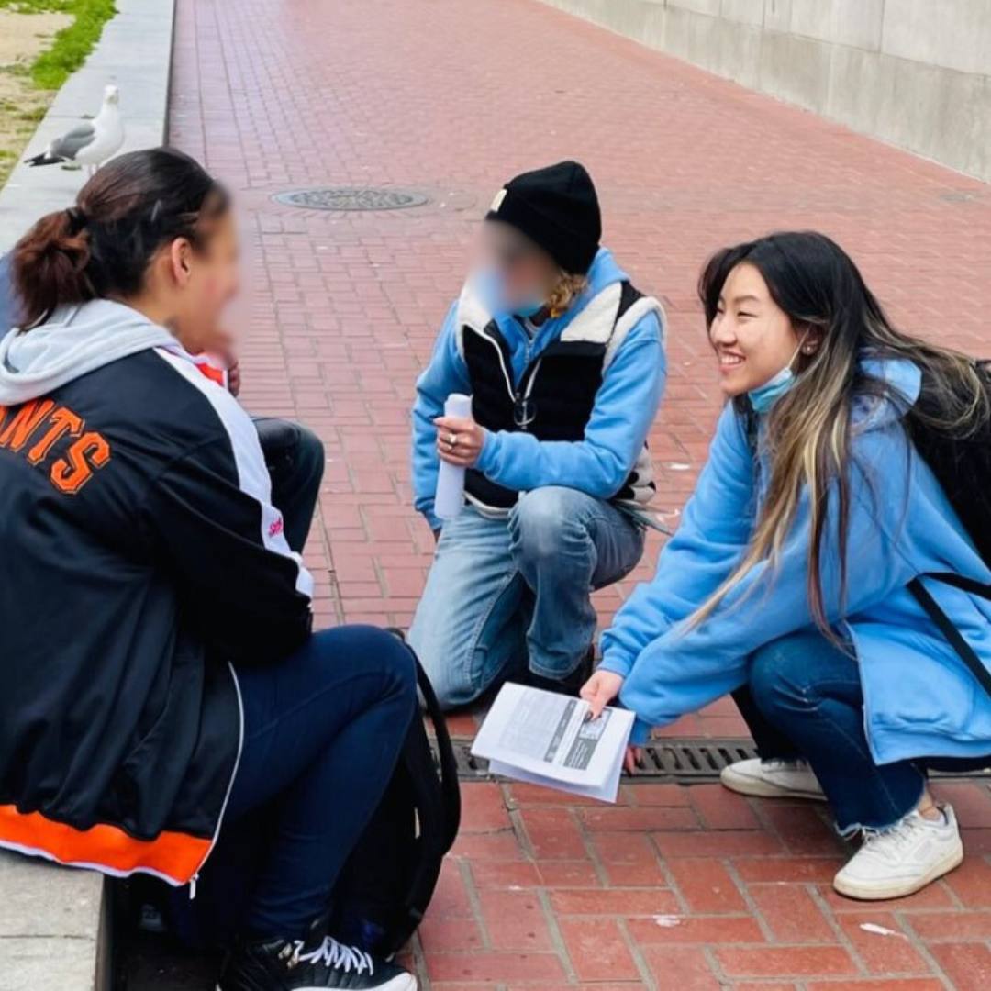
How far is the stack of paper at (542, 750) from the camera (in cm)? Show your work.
Edges: (482, 724), (624, 758)
Real size ~ 28.4 cm
Size in the image = sqrt((624 - 482)**2 + (758 - 724)**2) = 146 px
Focal length ~ 1710 px
Distance from the camera = focal length * real size / size in the image = 1710 * 28.4 / 146 = 332.6 cm
